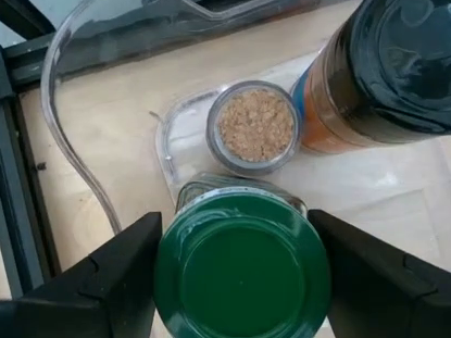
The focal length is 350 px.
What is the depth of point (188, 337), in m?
0.082
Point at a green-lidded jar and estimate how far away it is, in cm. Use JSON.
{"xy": [242, 276], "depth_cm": 8.0}
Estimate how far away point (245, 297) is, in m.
0.080
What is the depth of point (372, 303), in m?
0.070
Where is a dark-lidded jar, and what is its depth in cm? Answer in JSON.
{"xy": [411, 77], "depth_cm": 8.4}
